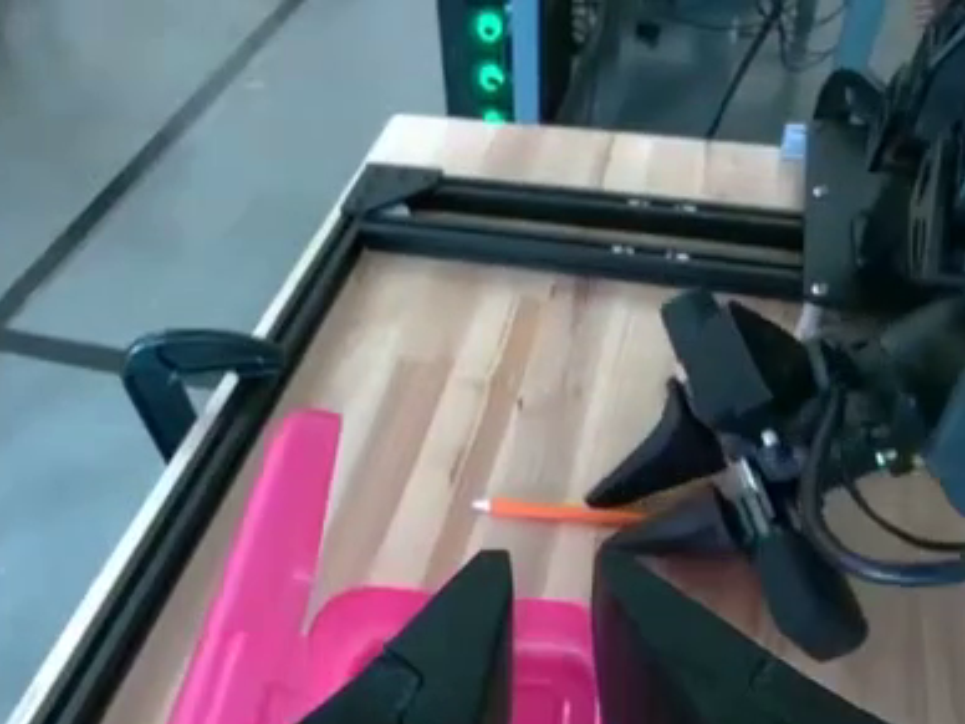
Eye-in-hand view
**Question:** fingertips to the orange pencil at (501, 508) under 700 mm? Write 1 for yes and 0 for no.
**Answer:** 1

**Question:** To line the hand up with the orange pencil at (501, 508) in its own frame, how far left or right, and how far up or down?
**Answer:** 4 mm to the left, 121 mm down

